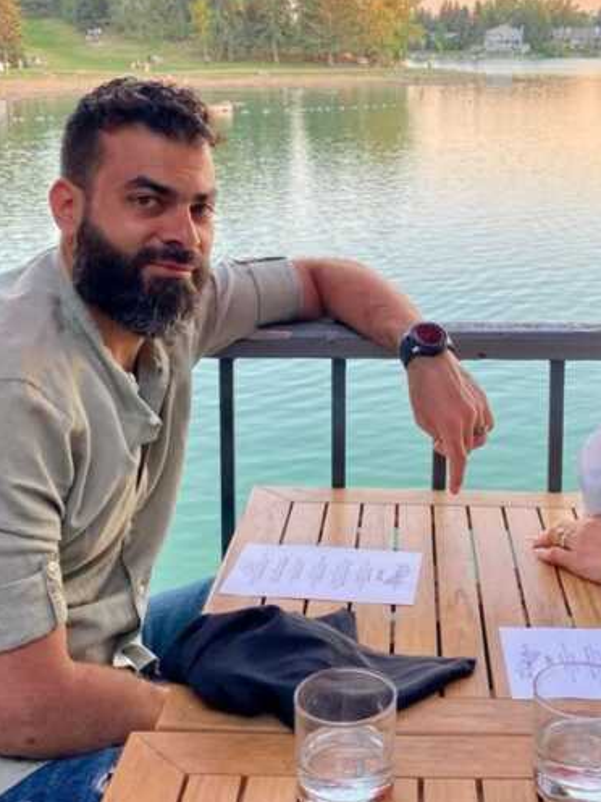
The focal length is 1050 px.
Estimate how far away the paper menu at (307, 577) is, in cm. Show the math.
Edges: (225, 571), (418, 581)
True size: about 28.5 cm
Size in the image = sqrt((418 - 225)^2 + (581 - 571)^2) = 193 px
Depth = focal length * true size / size in the image = 1050 * 28.5 / 193 = 155.1 cm
